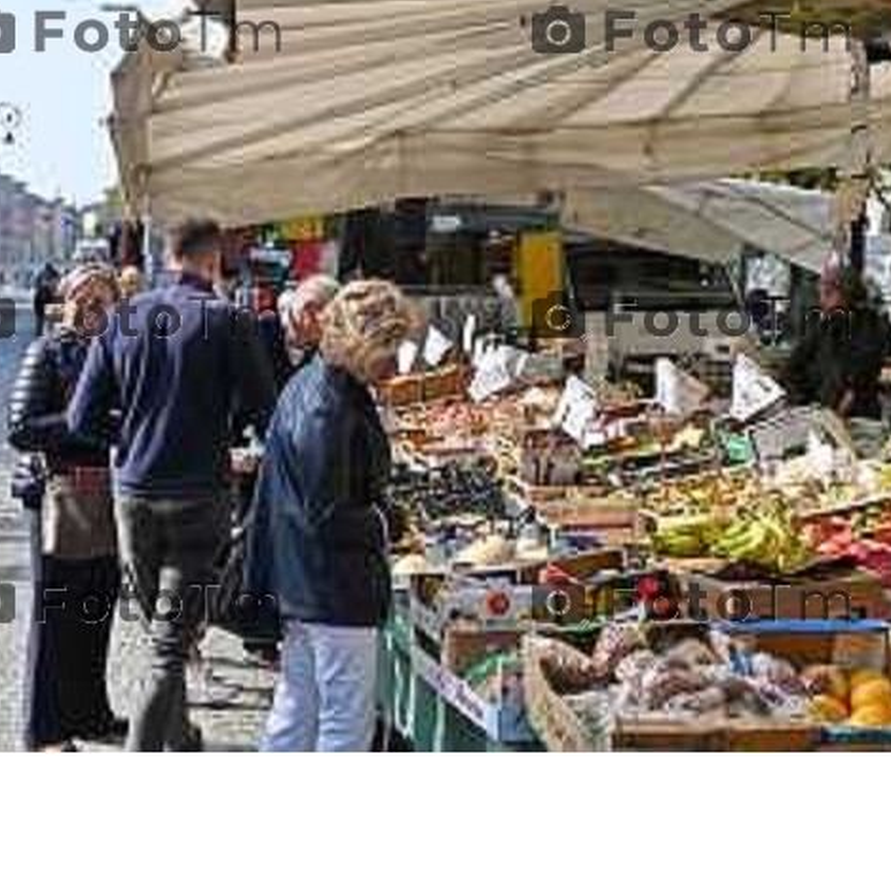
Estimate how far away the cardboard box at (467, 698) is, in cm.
474.2
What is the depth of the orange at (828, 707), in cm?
470.7
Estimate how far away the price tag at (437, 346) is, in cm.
1157.0
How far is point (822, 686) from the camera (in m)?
4.871
